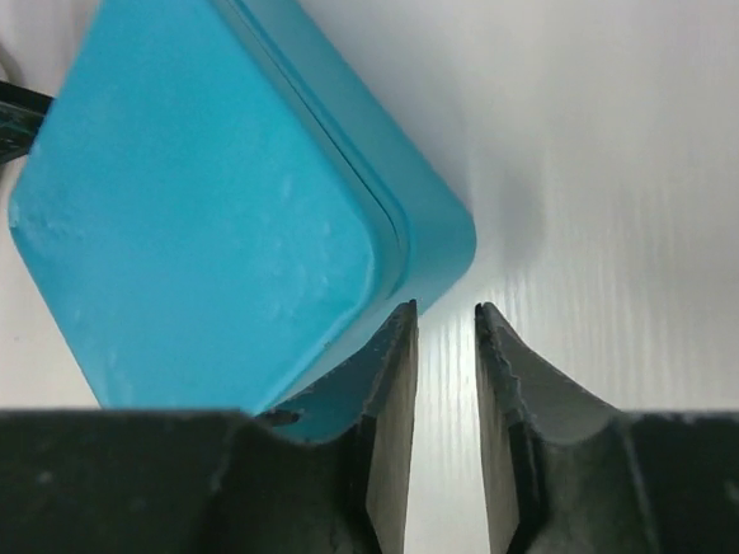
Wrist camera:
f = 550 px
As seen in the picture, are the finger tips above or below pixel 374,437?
Above.
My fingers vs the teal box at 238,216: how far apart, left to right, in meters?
0.078 m to the left.
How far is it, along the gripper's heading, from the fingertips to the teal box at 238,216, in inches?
2.3 in.
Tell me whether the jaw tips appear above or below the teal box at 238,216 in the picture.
Below.
